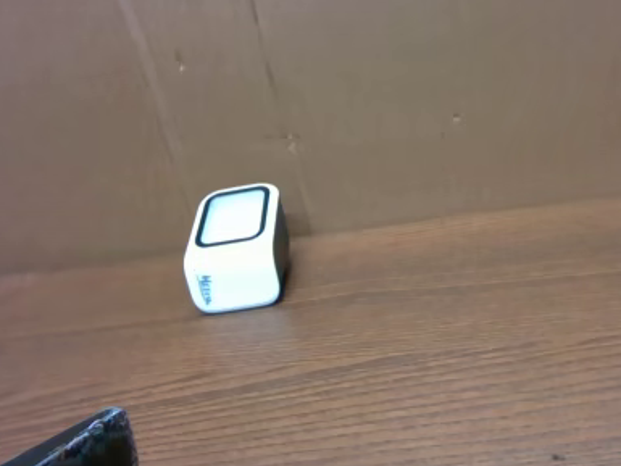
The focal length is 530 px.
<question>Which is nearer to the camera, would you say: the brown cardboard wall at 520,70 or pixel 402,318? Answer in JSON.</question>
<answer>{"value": "pixel 402,318"}</answer>
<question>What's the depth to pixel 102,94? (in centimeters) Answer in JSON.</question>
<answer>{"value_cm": 65.5}</answer>
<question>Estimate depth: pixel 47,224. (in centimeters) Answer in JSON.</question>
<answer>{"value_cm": 75.3}</answer>
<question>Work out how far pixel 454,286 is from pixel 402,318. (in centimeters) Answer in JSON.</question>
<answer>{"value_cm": 6.5}</answer>
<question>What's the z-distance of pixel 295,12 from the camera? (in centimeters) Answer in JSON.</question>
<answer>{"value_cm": 56.6}</answer>
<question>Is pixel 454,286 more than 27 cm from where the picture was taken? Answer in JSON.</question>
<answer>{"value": true}</answer>
